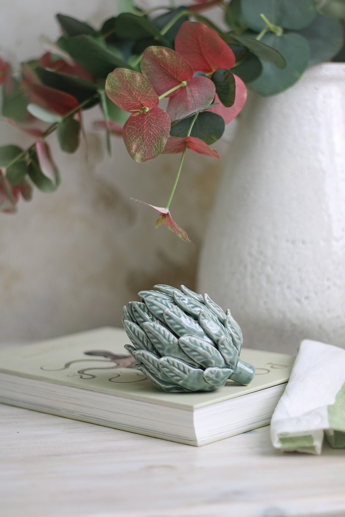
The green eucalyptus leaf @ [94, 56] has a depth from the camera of sixty-nine centimetres.
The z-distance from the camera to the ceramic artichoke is fifty-five centimetres.
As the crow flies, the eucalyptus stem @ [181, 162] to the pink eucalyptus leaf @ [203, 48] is eleven centimetres.
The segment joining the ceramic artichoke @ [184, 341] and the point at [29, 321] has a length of forty-five centimetres.
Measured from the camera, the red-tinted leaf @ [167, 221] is fifty-eight centimetres away.
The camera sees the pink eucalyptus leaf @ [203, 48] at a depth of sixty-two centimetres.
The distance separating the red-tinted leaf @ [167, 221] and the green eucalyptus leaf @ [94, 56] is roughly twenty-one centimetres.
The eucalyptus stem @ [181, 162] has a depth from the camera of fifty-nine centimetres.
